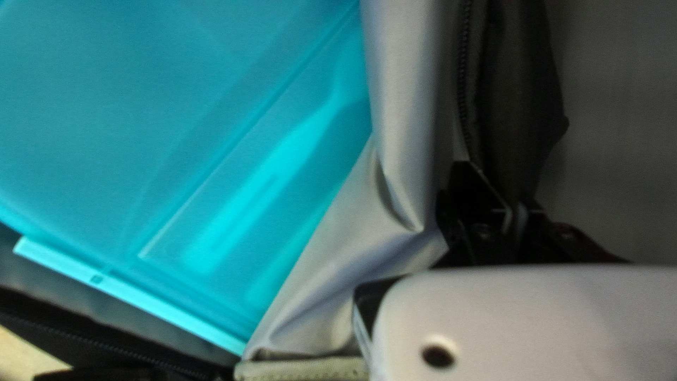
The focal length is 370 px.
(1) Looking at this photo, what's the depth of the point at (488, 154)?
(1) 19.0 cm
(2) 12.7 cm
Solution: 2
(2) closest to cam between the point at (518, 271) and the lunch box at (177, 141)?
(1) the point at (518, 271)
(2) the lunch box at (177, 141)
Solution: 1
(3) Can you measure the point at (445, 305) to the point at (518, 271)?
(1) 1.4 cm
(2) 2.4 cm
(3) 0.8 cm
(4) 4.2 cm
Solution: 2
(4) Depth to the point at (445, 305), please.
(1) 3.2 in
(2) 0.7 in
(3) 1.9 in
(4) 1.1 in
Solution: 1
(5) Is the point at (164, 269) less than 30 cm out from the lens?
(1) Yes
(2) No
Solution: 1
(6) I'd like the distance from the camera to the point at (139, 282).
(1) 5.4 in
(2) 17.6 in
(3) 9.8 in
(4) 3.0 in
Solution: 1
